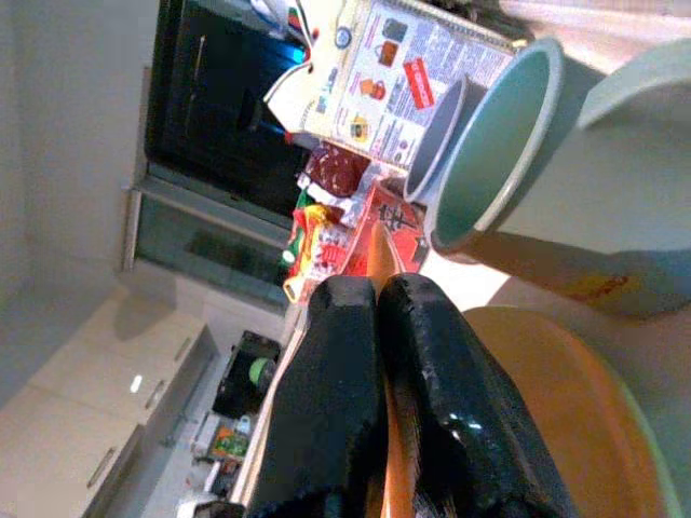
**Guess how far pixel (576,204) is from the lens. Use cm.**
13.1 cm

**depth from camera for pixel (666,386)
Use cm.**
13.6 cm

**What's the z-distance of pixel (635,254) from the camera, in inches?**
5.2 in

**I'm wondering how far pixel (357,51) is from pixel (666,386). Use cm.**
33.8 cm

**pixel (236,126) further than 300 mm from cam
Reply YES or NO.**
YES

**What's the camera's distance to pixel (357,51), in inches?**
14.9 in

